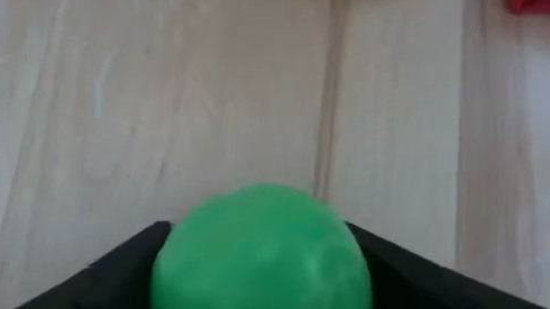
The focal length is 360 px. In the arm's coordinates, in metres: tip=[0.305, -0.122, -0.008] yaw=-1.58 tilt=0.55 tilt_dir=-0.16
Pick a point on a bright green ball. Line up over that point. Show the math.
Bright green ball: pixel (257, 278)
Going straight down, the gripper lands at: (255, 241)
Error right in the image ≈ -0.006 m
Error up in the image ≈ -0.008 m
Image right, in the arm's axes = (cos(yaw), sin(yaw)) = (cos(-1.58), sin(-1.58)) = (-0.009, -1.000)
Image up, in the arm's axes = (-sin(yaw), cos(yaw)) = (1.000, -0.009)
Move = error right × image right + error up × image up = -0.006 × (-0.009, -1.000) + (-0.008) × (1.000, -0.009) = (-0.008, 0.006) m
New position = tip + move = (0.305, -0.122) + (-0.008, 0.006) = (0.297, -0.116) m
Length of the move = √((-0.008)² + 0.006²) = 0.010 m
Already lined up (within 0.02 m)? 0.010 < 0.02, so yes
